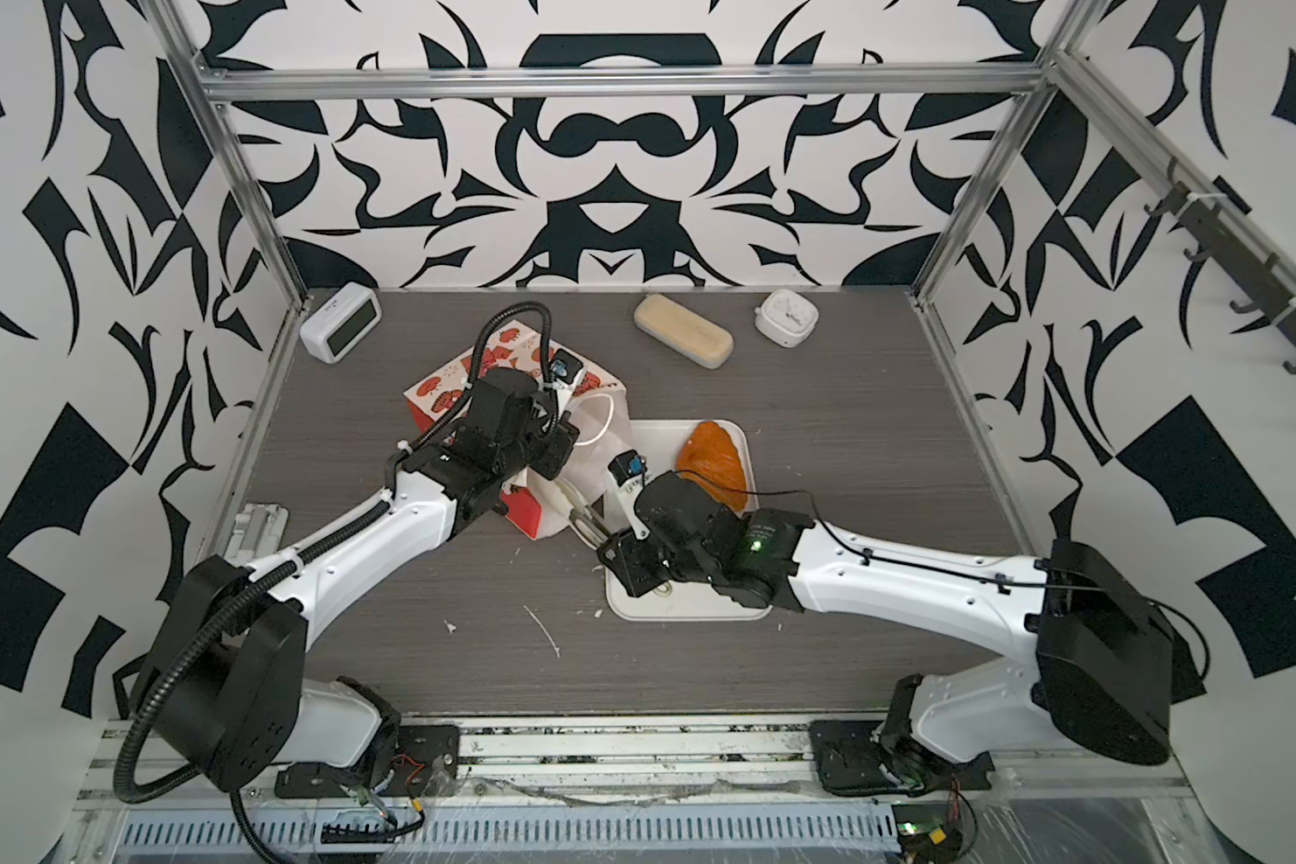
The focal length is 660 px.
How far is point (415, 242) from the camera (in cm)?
119.5
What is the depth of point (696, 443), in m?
1.00
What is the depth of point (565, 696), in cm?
80.0
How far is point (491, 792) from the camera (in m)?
0.74
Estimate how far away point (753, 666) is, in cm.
82.0
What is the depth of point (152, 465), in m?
0.87
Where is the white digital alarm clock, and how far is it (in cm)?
(337, 328), 108.5 cm
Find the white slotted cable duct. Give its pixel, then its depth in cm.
(371, 828), 73.7 cm
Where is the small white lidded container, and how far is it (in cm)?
(785, 317), 115.3 cm
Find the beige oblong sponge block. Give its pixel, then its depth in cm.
(662, 319), 115.4 cm
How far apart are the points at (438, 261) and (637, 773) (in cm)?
85.8
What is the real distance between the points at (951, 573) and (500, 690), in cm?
55.0
